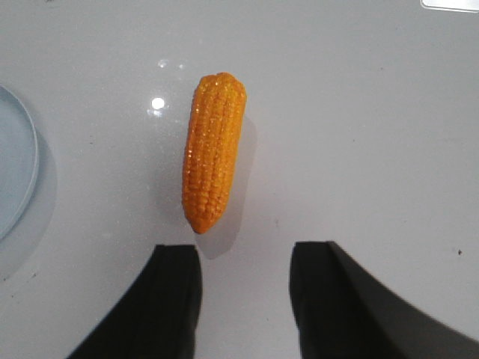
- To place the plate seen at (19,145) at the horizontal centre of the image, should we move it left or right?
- Right.
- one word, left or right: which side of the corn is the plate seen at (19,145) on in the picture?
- Left.
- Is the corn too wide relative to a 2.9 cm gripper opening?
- Yes.
